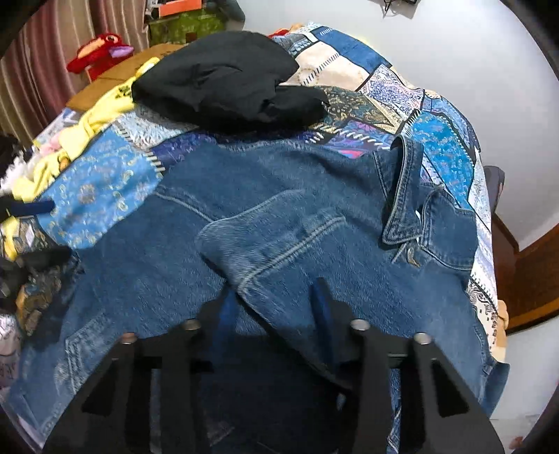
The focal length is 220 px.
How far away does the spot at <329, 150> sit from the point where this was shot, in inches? Close to 8.0 inches.
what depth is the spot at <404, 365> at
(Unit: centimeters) Its depth is about 5.9 centimeters.
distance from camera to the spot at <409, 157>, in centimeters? Approximately 15.7 centimeters.
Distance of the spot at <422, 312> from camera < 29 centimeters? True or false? True
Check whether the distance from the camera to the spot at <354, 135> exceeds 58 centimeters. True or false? False
